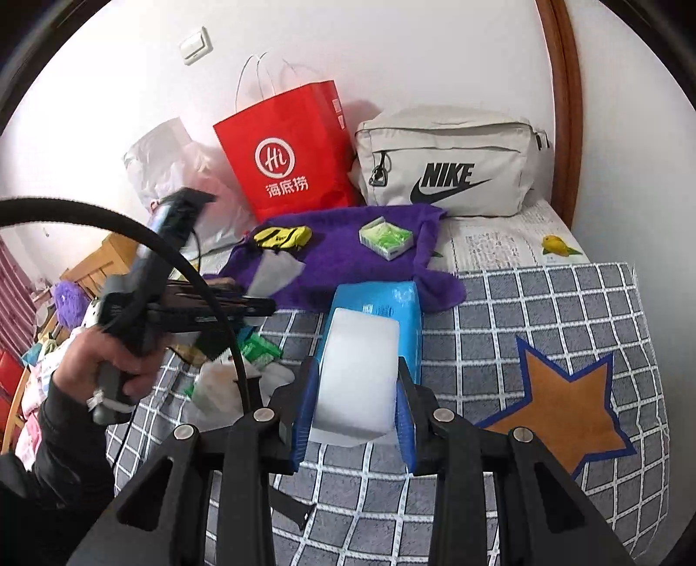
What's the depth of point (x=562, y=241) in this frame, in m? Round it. approx. 0.34 metres
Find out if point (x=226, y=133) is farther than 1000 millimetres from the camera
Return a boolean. false
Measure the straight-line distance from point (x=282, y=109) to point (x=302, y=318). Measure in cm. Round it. approx. 36 centimetres
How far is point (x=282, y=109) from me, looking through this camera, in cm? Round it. approx. 37 centimetres
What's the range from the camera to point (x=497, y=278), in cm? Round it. approx. 30 centimetres
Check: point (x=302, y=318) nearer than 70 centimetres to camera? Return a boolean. true
